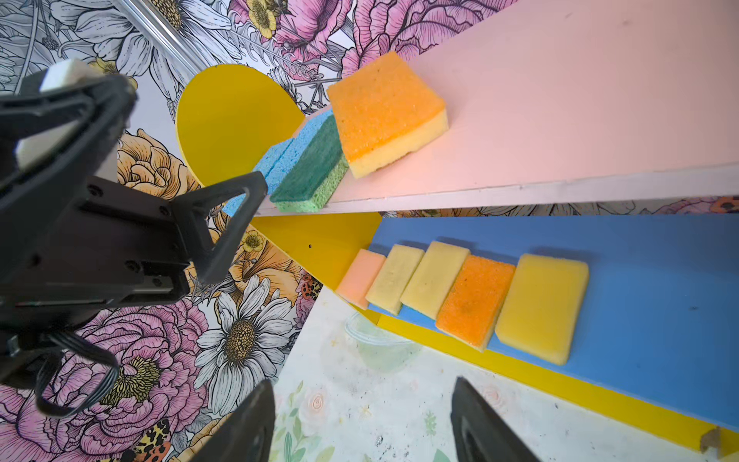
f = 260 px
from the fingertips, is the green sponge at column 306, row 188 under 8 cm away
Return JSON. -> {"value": false}
